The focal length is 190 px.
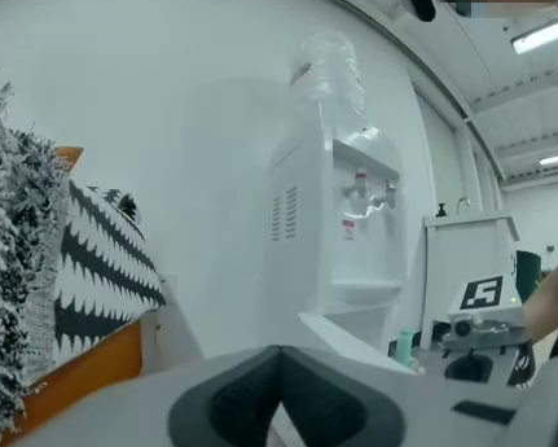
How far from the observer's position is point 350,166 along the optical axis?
445mm

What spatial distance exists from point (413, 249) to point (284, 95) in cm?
103.0

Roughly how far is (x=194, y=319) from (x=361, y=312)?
18.48 inches

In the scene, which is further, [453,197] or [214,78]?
[453,197]

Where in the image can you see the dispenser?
(334, 231)

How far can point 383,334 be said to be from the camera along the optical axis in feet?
1.455

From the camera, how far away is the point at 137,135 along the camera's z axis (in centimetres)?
53.7

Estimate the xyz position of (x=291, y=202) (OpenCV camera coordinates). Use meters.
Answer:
(0.031, -0.050, 0.464)

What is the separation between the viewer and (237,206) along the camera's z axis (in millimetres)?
622

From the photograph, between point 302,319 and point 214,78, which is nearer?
point 302,319

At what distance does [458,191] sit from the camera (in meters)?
1.943

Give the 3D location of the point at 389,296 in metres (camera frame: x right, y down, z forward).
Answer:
(0.249, 0.158, 0.383)

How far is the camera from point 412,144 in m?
1.166

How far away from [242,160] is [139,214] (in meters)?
0.370

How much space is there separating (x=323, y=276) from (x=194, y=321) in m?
0.423

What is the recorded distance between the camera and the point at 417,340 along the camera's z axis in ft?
2.989

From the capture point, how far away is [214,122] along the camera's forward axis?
64.1 centimetres

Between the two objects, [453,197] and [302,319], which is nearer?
[302,319]
